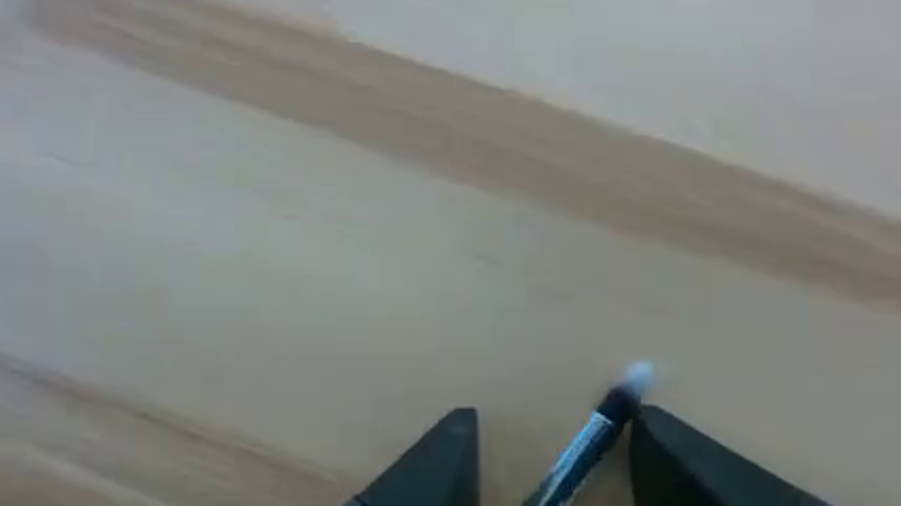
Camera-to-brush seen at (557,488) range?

From the viewpoint of this photo, the brush seen at (557,488) is 11 centimetres away.

